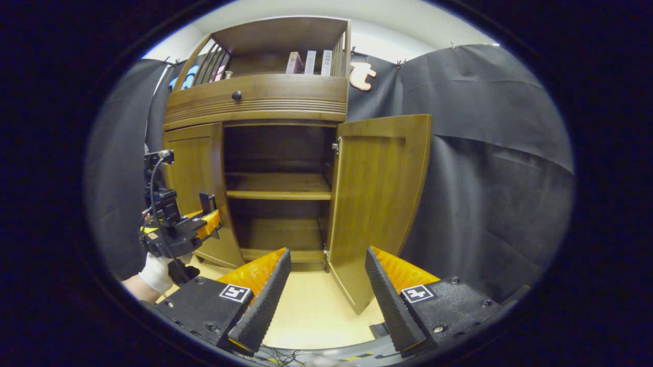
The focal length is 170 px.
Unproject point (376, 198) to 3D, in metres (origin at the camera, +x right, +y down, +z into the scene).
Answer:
(0.080, 0.027, 0.253)

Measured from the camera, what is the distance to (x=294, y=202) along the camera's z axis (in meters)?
0.827

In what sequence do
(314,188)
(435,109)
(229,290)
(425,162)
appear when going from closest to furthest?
(229,290) → (425,162) → (314,188) → (435,109)

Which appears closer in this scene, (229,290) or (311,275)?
(229,290)

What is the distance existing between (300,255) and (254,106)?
571 mm

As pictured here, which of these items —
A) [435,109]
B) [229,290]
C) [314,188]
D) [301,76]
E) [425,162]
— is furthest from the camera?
[435,109]

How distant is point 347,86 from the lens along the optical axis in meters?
0.367

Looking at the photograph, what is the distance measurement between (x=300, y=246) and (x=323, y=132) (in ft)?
1.954

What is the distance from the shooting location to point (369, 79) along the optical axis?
0.879 m

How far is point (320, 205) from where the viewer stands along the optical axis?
2.623ft

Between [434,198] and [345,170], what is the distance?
0.670 m

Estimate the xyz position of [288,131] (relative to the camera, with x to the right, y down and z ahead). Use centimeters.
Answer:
(-17.7, -27.6, 72.1)

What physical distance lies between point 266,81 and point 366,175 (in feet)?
1.203

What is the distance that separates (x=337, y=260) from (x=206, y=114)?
61.5 centimetres

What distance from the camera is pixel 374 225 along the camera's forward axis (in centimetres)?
25.6

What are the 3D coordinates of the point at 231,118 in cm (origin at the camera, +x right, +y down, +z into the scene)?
(-24.2, -19.0, 33.7)

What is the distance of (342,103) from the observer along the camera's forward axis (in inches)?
14.85

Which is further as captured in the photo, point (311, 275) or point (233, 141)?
point (233, 141)

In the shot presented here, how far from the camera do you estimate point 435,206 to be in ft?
2.414

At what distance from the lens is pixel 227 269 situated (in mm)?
482

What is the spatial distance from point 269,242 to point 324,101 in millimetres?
614

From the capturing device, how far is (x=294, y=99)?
1.163 ft
